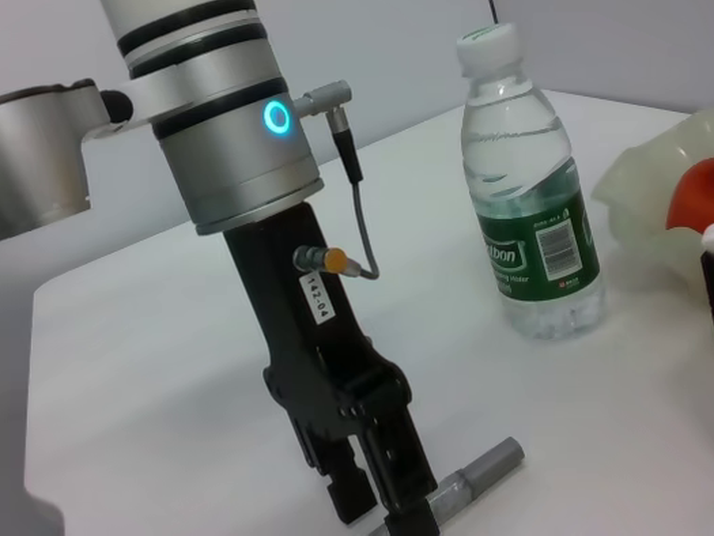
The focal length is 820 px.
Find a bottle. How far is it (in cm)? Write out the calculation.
Position in the image: (529, 225)
Opposite edges: (481, 29), (565, 336)
Size in the image = sqrt((565 - 481)**2 + (336 - 29)**2) = 318 px
Actual size ~ 18.0 cm
Depth = focal length * actual size / size in the image = 820 * 18.0 / 318 = 46.4 cm
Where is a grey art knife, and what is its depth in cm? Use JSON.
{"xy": [488, 464], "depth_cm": 38.2}
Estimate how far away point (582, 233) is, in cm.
45.7
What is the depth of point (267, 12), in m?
0.917
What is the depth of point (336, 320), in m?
0.325
